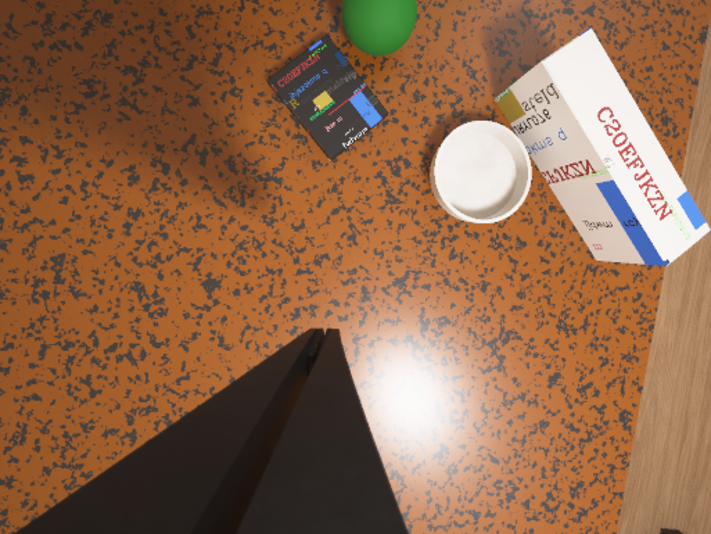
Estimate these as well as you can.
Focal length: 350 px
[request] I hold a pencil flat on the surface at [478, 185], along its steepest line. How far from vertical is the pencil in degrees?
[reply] around 90 deg
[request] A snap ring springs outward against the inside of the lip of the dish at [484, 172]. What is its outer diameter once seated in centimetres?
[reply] around 5.9 centimetres
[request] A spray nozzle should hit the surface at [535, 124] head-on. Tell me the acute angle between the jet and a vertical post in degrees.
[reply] around 90 deg
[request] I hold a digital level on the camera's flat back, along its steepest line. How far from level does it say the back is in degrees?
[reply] around 7 deg
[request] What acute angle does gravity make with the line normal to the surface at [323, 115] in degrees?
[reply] around 0 deg
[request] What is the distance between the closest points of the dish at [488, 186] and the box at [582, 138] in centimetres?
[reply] around 0.8 centimetres
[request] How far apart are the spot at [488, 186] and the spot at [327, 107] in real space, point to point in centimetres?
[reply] around 11.4 centimetres
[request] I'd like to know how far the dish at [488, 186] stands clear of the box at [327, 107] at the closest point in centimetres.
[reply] around 3.7 centimetres
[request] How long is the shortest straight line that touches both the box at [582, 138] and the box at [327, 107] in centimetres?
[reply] around 7.3 centimetres
